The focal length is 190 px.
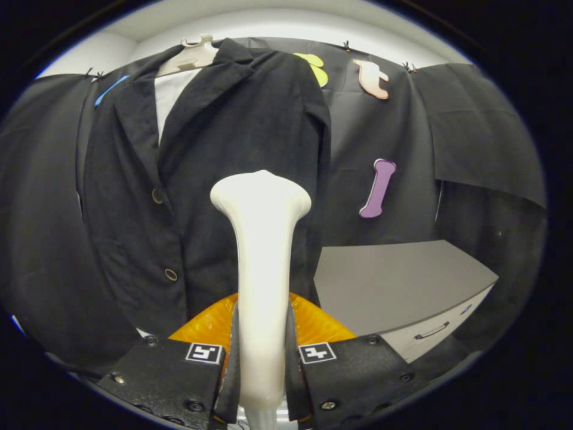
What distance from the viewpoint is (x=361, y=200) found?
666mm

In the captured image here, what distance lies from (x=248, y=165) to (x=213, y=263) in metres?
0.13

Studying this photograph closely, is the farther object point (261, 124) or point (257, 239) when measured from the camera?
point (261, 124)

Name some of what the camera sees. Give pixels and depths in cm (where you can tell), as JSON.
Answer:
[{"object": "grey cabinet", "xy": [404, 286], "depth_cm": 27.8}, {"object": "black jacket", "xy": [188, 178], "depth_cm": 17.4}, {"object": "hanger", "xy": [191, 55]}, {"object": "white garment steamer", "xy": [260, 262], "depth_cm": 11.2}]

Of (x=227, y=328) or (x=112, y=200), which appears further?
(x=112, y=200)

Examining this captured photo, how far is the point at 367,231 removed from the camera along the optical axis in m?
0.71

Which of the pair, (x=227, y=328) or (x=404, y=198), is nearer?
(x=227, y=328)

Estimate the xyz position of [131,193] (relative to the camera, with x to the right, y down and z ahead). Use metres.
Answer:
(-0.171, -0.029, 0.160)

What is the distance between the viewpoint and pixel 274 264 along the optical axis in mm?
114

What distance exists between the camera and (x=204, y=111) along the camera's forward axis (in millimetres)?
156

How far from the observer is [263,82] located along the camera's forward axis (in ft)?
0.55

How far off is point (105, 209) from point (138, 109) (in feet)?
0.49

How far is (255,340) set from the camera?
84 millimetres

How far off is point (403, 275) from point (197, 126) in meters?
0.43

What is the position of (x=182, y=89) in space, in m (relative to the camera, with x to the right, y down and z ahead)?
(-0.119, -0.177, 0.155)

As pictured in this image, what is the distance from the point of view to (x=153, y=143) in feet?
0.50

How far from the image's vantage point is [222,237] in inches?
7.65

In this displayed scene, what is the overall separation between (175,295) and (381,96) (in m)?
0.87
